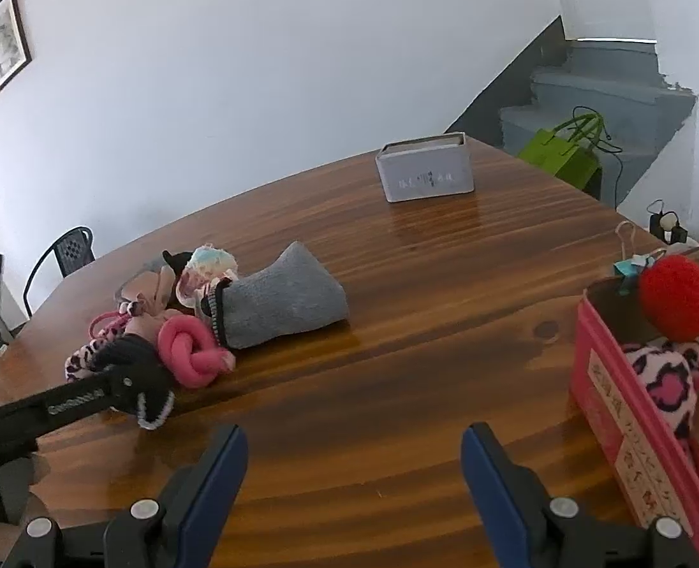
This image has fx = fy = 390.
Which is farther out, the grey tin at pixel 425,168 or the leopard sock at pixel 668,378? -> grey tin
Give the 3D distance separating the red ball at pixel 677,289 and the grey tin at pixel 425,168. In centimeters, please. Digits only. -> 34.1
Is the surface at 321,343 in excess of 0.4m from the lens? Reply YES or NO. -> NO.
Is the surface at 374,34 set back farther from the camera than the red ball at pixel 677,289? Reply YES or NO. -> YES.
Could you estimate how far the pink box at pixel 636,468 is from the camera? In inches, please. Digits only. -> 4.2
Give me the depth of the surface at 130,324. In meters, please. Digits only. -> 0.293
